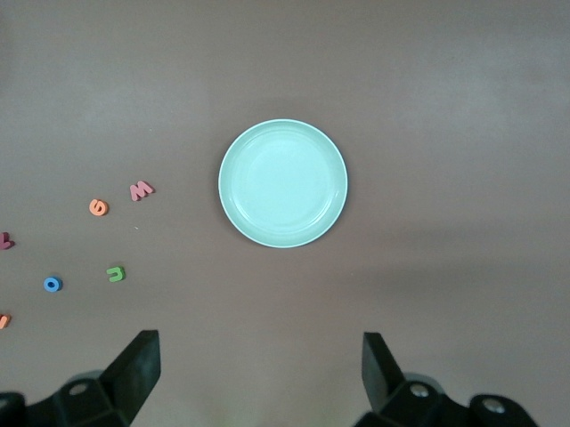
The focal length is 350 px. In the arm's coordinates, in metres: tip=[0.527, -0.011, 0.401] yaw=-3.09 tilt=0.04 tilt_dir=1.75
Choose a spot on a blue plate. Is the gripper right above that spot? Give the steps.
Blue plate: at (283, 180)
Spot straight below the gripper: (276, 214)
Error right in the image ≈ 0.012 m
Error up in the image ≈ 0.054 m
Image right, in the arm's axes = (cos(yaw), sin(yaw)) = (cos(-3.09), sin(-3.09)) = (-0.999, -0.052)
Image up, in the arm's axes = (-sin(yaw), cos(yaw)) = (0.052, -0.999)
Move = error right × image right + error up × image up = 0.012 × (-0.999, -0.052) + 0.054 × (0.052, -0.999) = (-0.009, -0.055) m
Target = tip + move = (0.527, -0.011) + (-0.009, -0.055) = (0.518, -0.066) m
Distance to move = √((-0.009)² + (-0.055)²) = 0.056 m
Lined up (within 0.02 m)? 0.056 ≥ 0.02, so no
